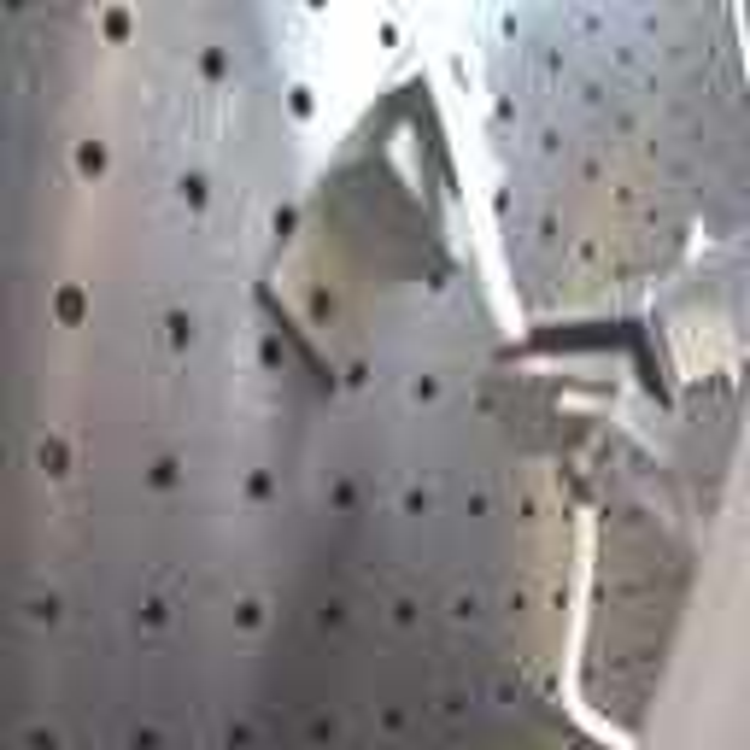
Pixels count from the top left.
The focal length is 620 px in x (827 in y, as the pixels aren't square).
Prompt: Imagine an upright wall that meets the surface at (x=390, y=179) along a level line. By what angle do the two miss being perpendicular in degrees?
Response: 89

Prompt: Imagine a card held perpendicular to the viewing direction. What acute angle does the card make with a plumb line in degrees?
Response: 54

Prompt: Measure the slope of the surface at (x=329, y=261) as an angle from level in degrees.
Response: 1

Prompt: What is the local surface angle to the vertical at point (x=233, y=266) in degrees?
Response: 90

